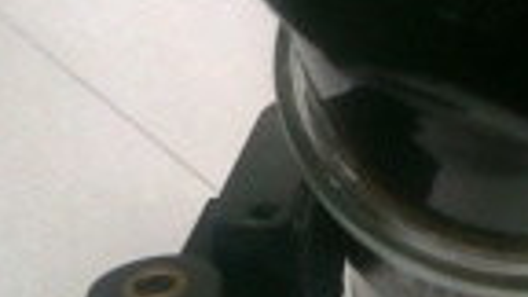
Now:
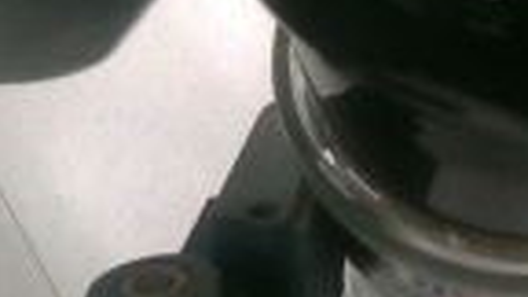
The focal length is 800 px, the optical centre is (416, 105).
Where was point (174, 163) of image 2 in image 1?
out of view
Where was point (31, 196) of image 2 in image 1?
out of view
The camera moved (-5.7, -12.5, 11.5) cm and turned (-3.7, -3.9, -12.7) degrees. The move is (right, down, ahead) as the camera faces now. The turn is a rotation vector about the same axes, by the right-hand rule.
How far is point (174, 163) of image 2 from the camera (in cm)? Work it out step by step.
Same point in image 1: out of view, so can't triangulate
Depth ≈ 14.8 cm
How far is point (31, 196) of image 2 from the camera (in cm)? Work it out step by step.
Same point in image 1: out of view, so can't triangulate
Depth ≈ 14.5 cm
